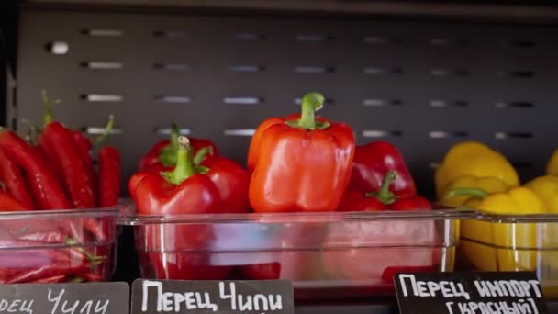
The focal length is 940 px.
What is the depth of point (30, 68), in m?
0.997
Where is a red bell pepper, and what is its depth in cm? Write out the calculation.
Position in the image: (178, 202)
Endpoints: (178, 138), (184, 277)
Size in pixels = √((184 − 178)² + (277 − 138)²) = 139 px
True size ≈ 11.5 cm
Depth = focal length × true size ÷ size in pixels = 940 × 11.5 ÷ 139 = 77.8 cm
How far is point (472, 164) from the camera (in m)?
0.961
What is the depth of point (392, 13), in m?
1.029
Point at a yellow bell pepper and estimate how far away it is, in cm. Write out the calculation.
Position in the image: (503, 235)
Endpoints: (489, 270), (519, 186)
Size in pixels = √((519 − 489)² + (270 − 186)²) = 89 px
True size ≈ 7.5 cm
Depth = focal length × true size ÷ size in pixels = 940 × 7.5 ÷ 89 = 79.2 cm
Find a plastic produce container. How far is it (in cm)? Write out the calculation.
Position in the image: (297, 247)
Endpoints: (138, 247), (454, 250)
Size in pixels = √((454 − 138)² + (250 − 247)²) = 316 px
True size ≈ 25.5 cm
Depth = focal length × true size ÷ size in pixels = 940 × 25.5 ÷ 316 = 75.9 cm
